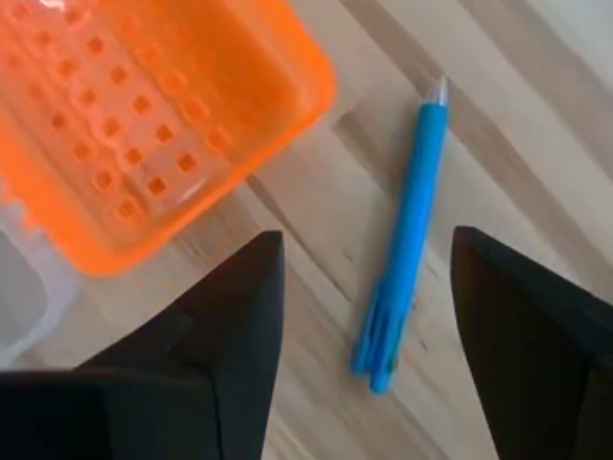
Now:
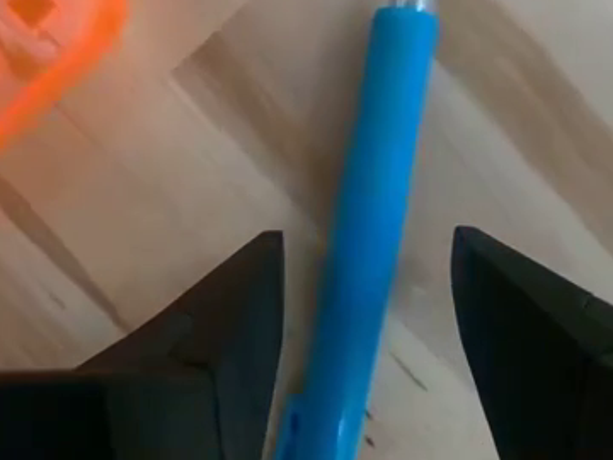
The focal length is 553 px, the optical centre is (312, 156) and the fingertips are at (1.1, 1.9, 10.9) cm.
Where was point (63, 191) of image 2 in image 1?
[287, 190]
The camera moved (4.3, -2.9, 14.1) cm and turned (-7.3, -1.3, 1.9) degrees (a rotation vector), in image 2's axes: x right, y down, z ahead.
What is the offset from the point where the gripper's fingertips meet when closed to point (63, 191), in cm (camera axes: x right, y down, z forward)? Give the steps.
Match in image 1: (287, 190)
Lens distortion: small
With the camera's turn undone = (287, 190) rotated by (7.3, 1.3, -1.9) degrees = (300, 120)
Disparity in x = 300 - 63 = 237 px
Pixels from centre = 300 - 312 = -12 px
Depth = (focal length * move right - pixels from centre * move ahead) / disparity = (553 * 4.3 - (-12) * 14.1) / 237 = (2377.9 - (-169.2)) / 237 = 2547.1 / 237 = 10.7 cm
Right of the camera = (x - centre x) * depth / focal length = (63 - 312) * 10.7 / 553 = -4.8 cm
Down from the camera = (y - centre y) * depth / focal length = (191 - 156) * 10.7 / 553 = 0.7 cm
Offset = (right, down, depth) - fingertips = (-4.8, 0.7, 10.7) - (1.1, 1.9, 10.9) = (-5.9, -1.2, -0.2) cm
Between the fingers? no
